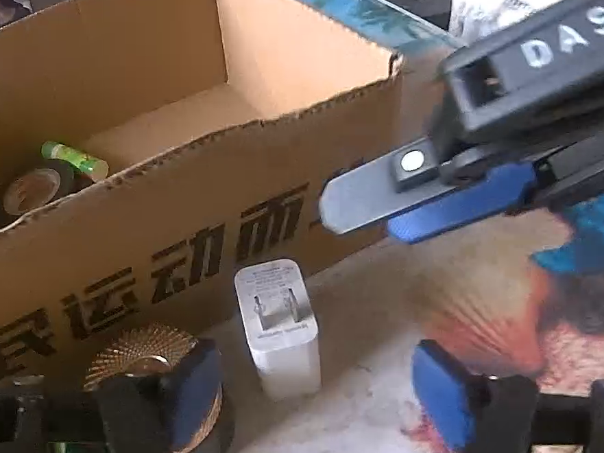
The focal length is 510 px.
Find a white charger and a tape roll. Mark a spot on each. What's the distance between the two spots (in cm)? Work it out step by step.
White charger: pixel (279, 332), depth ~ 20.1 cm
Tape roll: pixel (34, 191), depth ~ 32.3 cm
Offset in the image plane ~ 19.6 cm
Depth offset = 32.3 - 20.1 = 12.2 cm
Distance = sqrt(offset in the image plane**2 + depth offset**2) = sqrt(19.6**2 + 12.2**2) = 23.1 cm
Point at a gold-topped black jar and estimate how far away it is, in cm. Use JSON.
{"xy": [126, 353], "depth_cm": 19.8}
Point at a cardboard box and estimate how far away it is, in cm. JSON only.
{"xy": [147, 243], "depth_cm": 19.4}
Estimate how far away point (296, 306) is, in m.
0.208
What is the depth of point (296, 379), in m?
0.219
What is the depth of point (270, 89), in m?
0.348
